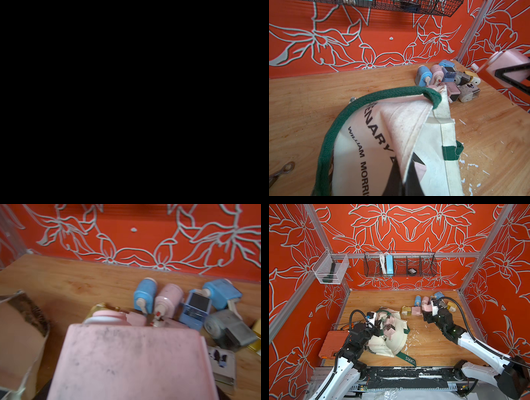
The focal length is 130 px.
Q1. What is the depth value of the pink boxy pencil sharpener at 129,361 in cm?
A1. Roughly 5.8 cm

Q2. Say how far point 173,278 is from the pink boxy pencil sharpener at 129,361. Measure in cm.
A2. Roughly 47.5 cm

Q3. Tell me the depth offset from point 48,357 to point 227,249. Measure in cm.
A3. Roughly 13.1 cm

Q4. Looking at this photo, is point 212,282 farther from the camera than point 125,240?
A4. No

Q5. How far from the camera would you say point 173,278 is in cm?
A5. Roughly 48.8 cm

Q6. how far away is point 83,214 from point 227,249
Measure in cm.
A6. Roughly 56.2 cm

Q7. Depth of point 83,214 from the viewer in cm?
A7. Roughly 47.8 cm

